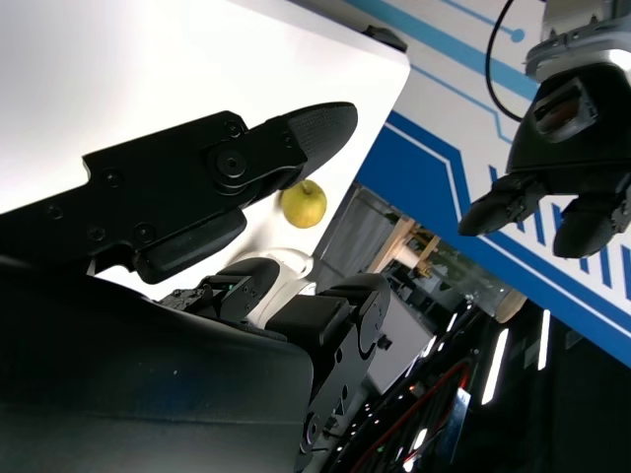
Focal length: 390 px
| front-most of the surface at (x=569, y=420), the yellow-green apple @ (x=304, y=204) | yellow-green apple @ (x=304, y=204) |
| the surface at (x=134, y=399) / the yellow-green apple @ (x=304, y=204) distance (meters) | 0.42 |
| distance camera to the surface at (x=68, y=429) (meters) | 0.06 |
| depth at the surface at (x=526, y=331) (meters) | 4.00 |
| 3D distance between the surface at (x=526, y=331) and the surface at (x=68, y=429) (meters) | 4.61 |
| range the surface at (x=569, y=420) to the surface at (x=142, y=34) (meters) | 3.61 |
| greater camera distance (the surface at (x=546, y=441), the surface at (x=134, y=399)) | surface at (x=546, y=441) |
